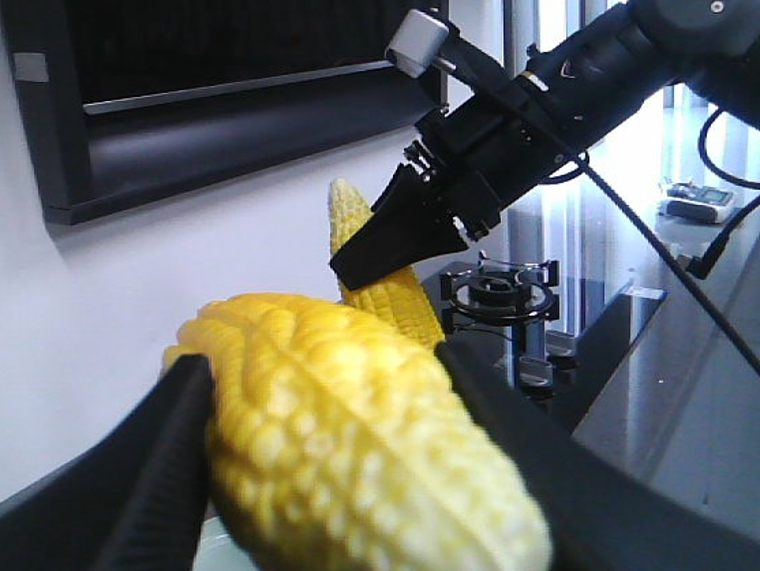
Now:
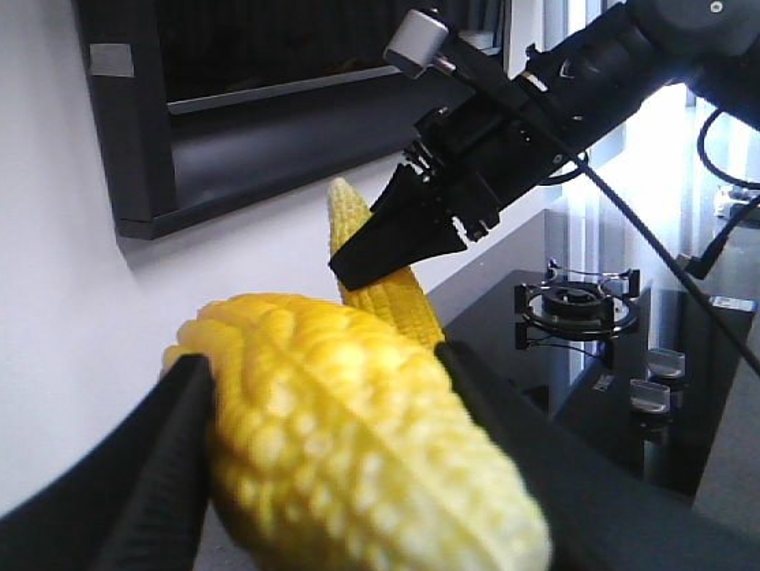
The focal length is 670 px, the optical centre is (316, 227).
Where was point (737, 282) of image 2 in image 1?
[652, 273]
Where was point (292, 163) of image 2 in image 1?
[217, 159]
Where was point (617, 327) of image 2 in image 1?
[533, 312]
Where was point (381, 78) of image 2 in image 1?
[311, 81]
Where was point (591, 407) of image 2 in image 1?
hidden
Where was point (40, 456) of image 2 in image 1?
out of view
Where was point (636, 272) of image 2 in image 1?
[554, 263]
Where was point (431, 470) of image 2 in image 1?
on the gripper
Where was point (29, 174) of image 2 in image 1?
out of view
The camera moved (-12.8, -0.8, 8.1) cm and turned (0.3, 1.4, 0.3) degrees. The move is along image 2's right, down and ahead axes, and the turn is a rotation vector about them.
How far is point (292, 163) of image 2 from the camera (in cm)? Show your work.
Match in image 1: (217, 159)
Lens distortion: small
Corrected for the turn = (217, 159) rotated by (-0.3, -1.4, -0.3) degrees = (200, 163)
Parallax in x = 200 − 292 = -92 px
Pixels from centre = 200 − 316 = -116 px
Depth = (focal length × move right − pixels from centre × move ahead) / parallax = (670 × (-12.8) − (-116) × 8.1) / (-92) = (-8576 − (-939.6)) / (-92) = -7636.4 / (-92) = 83.0 cm
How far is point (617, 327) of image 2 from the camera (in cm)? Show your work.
Match in image 1: (533, 312)
Lens distortion: small
Corrected for the turn = (533, 312) rotated by (-0.3, -1.4, -0.3) degrees = (516, 314)
Parallax in x = 516 − 617 = -101 px
Pixels from centre = 516 − 316 = 200 px
Depth = (focal length × move right − pixels from centre × move ahead) / parallax = (670 × (-12.8) − 200 × 8.1) / (-101) = (-8576 − 1620) / (-101) = -10196 / (-101) = 101.0 cm
